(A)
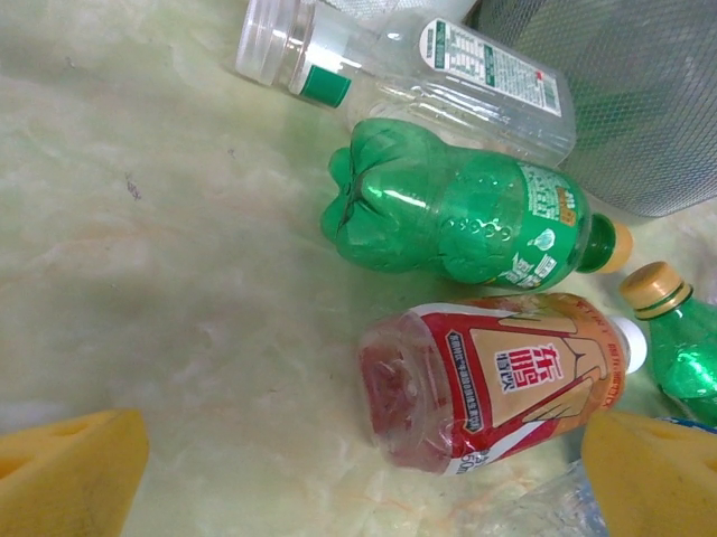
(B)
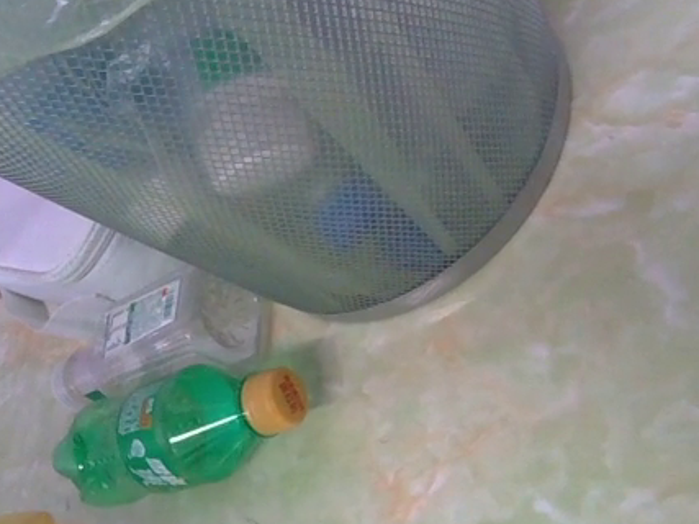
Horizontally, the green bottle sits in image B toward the left.
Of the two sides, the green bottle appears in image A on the right.
